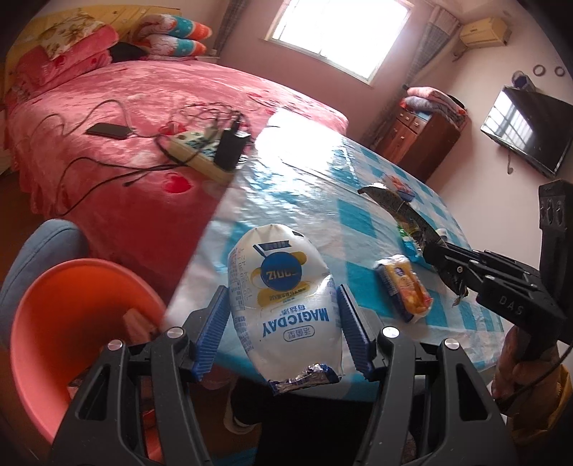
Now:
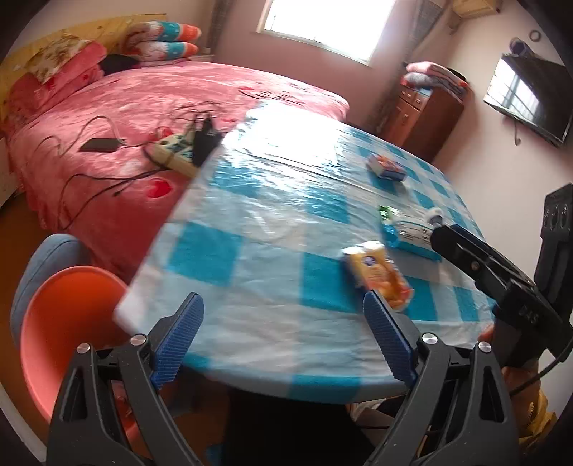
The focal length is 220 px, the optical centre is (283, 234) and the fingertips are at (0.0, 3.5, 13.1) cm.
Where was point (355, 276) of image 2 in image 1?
[390, 285]
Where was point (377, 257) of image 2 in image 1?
[404, 269]
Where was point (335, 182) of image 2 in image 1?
[359, 198]
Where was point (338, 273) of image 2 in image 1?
[375, 282]
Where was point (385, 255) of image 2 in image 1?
[410, 268]
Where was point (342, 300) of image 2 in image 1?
[382, 306]
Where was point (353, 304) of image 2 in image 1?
[389, 310]
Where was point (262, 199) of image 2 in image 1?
[302, 207]
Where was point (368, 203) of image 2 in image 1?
[388, 220]
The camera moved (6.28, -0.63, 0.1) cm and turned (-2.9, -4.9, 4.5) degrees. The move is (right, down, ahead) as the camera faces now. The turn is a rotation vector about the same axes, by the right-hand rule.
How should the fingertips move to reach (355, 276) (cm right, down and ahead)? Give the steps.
In image 1: (390, 285)
Lens distortion: too large to triangulate
Depth by eye ≈ 19.3 cm
Right of the camera ≈ 6.7 cm
Down from the camera ≈ 3.9 cm
Offset = (right, down, depth) − fingertips = (6.7, 3.9, 19.3) − (0.0, 3.5, 13.1) = (6.7, 0.4, 6.2) cm
Would the fingertips close on that exact spot? no
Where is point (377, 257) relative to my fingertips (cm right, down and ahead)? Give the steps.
In image 1: (404, 269)
Lens distortion: too large to triangulate
Depth by eye ≈ 20.8 cm
Right of the camera ≈ 9.5 cm
Down from the camera ≈ 2.4 cm
Offset = (right, down, depth) − fingertips = (9.5, 2.4, 20.8) − (0.0, 3.5, 13.1) = (9.5, -1.1, 7.7) cm
Would the fingertips close on that exact spot? no
